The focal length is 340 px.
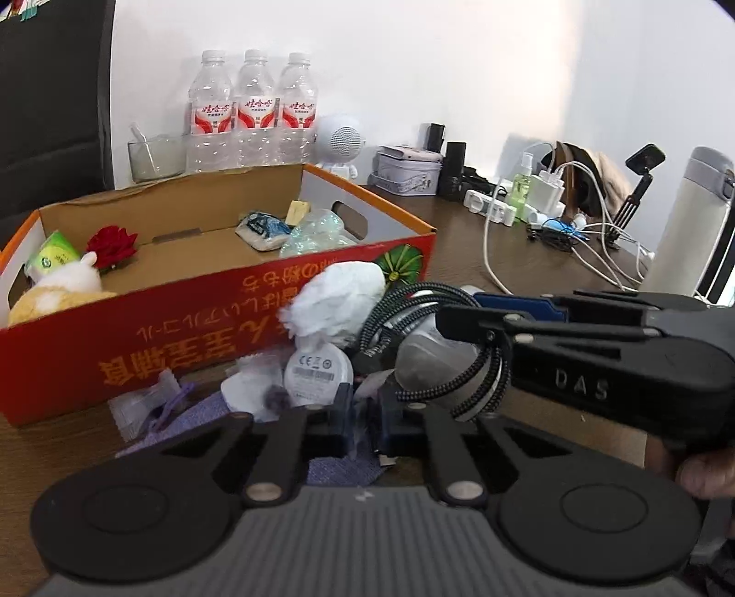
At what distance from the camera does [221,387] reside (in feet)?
0.549

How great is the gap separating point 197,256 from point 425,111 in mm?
517

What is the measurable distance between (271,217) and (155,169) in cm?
18.3

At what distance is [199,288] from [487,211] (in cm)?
51.0

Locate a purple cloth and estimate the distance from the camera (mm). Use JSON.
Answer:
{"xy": [206, 408], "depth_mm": 161}

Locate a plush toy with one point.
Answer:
(60, 286)

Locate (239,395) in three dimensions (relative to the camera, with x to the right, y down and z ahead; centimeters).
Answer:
(-6.6, 4.6, 16.5)

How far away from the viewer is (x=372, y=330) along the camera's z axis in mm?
185

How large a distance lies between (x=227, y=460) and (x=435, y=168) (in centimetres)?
60.3

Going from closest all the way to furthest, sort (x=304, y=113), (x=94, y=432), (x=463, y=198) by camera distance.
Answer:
1. (x=94, y=432)
2. (x=304, y=113)
3. (x=463, y=198)

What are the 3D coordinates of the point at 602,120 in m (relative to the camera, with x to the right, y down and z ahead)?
(0.837, -0.658, 0.864)

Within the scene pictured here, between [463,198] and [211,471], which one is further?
[463,198]

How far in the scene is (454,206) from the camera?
1.875 feet

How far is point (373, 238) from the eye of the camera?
0.980 feet

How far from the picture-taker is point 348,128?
462mm

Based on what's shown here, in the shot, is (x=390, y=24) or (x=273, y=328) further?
(x=390, y=24)

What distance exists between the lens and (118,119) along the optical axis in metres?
0.325

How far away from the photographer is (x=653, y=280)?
0.892ft

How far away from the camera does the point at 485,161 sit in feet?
2.396
